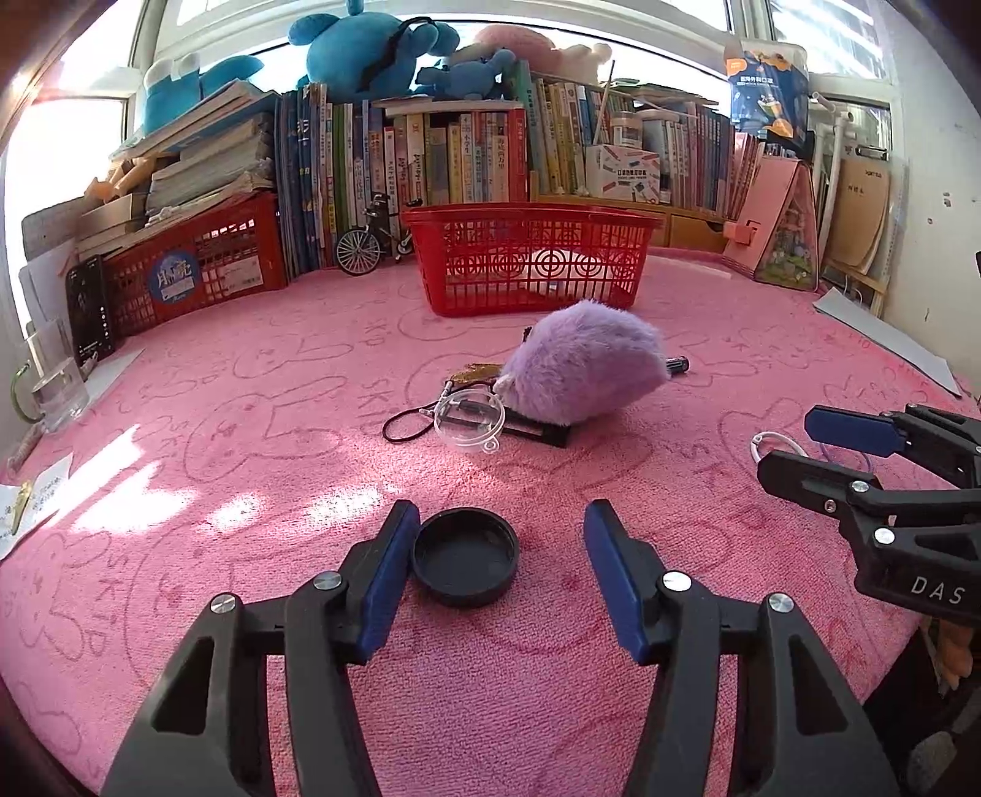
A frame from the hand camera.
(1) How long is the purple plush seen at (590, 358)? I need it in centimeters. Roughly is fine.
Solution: 7
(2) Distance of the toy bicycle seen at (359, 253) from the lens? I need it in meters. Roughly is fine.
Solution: 0.44
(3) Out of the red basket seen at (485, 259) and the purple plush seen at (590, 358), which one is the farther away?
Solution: red basket
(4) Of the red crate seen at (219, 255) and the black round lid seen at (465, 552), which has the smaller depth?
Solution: black round lid
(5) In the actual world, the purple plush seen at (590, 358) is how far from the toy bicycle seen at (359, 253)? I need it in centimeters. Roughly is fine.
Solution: 43
